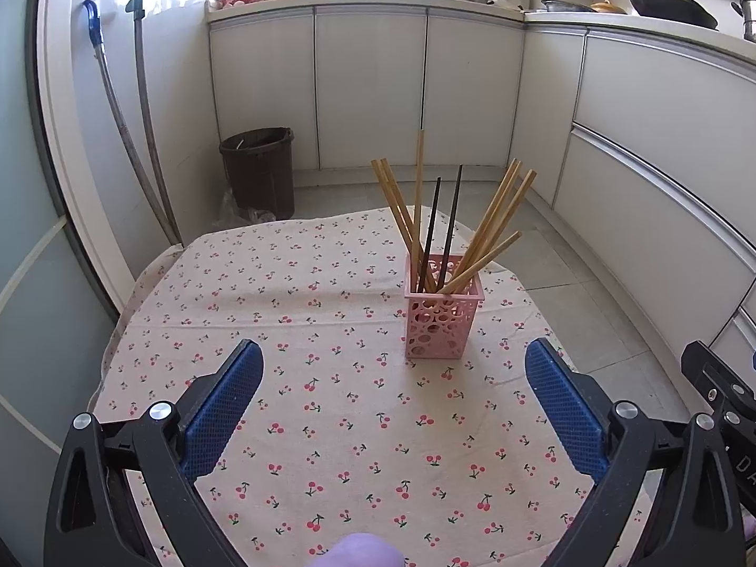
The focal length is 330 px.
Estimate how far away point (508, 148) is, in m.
1.311
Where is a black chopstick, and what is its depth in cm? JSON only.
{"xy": [444, 264], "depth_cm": 35.2}
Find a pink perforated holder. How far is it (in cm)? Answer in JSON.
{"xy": [438, 328], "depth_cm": 33.2}
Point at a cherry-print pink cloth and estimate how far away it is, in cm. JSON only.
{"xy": [444, 459], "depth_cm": 26.3}
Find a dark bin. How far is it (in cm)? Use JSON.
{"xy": [257, 157], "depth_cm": 89.7}
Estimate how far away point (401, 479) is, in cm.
24.6
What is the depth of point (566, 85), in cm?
84.8
